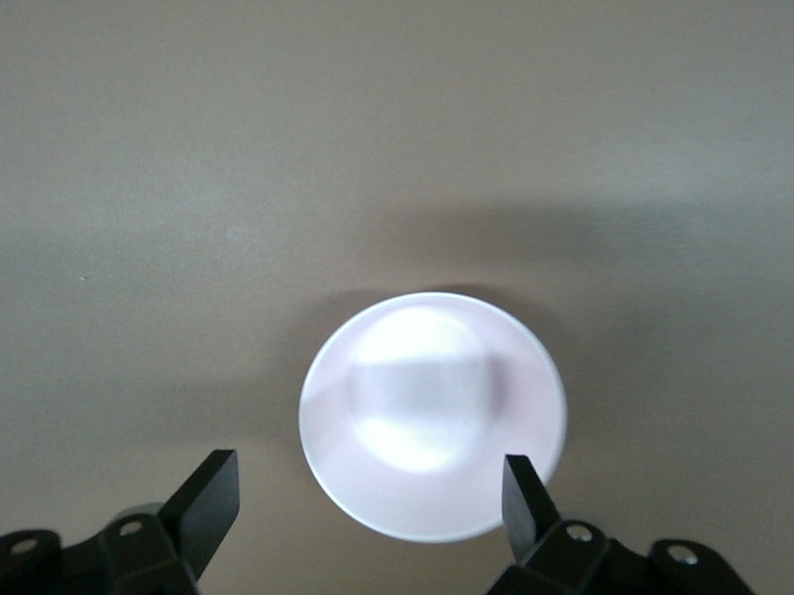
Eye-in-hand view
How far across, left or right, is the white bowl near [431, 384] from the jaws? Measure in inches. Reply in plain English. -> Roughly 1.0 inches to the right.
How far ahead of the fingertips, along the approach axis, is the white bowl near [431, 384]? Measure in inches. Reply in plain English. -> 3.4 inches along the approach axis.
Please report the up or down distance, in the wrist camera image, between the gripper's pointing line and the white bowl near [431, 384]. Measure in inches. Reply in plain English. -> About 0.5 inches up.
